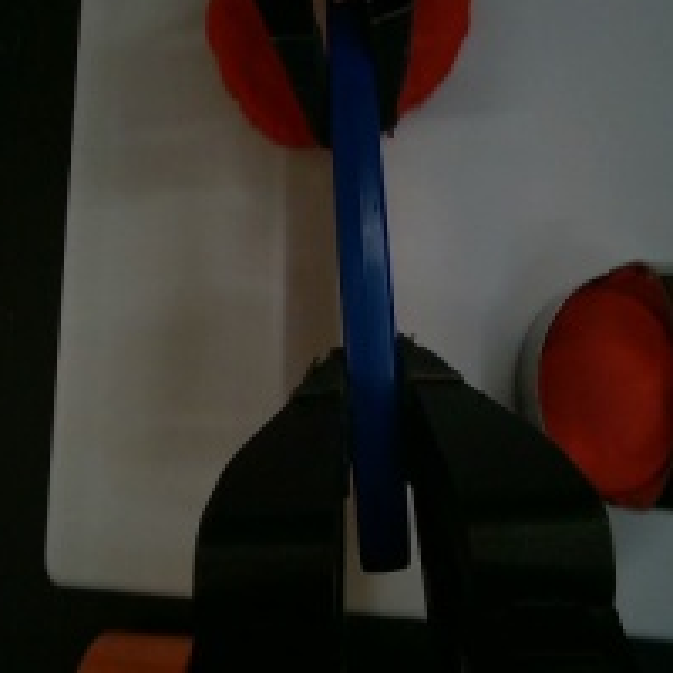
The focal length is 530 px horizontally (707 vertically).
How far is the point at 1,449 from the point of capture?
8.65 inches

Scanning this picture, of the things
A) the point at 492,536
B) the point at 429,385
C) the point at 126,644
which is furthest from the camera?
the point at 126,644

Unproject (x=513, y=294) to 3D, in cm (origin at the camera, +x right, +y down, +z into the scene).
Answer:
(6.6, -1.2, 19.8)

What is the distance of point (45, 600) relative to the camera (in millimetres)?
212

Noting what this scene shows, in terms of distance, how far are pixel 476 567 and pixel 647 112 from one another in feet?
0.59

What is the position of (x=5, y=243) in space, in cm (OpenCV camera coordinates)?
(-14.4, -3.0, 22.7)

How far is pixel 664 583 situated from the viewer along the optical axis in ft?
0.61

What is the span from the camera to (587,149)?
0.650ft

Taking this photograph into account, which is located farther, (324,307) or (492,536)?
(324,307)

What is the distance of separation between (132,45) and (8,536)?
6.40 inches

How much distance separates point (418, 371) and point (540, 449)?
3.5 cm

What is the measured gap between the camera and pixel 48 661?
8.25 inches

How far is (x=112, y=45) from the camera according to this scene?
22.9 cm

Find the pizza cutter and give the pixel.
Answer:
(358, 247)

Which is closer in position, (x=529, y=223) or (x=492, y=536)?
(x=492, y=536)

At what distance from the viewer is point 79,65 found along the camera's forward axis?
230 mm

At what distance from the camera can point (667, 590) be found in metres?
0.19

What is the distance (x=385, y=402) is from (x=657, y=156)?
0.15 m
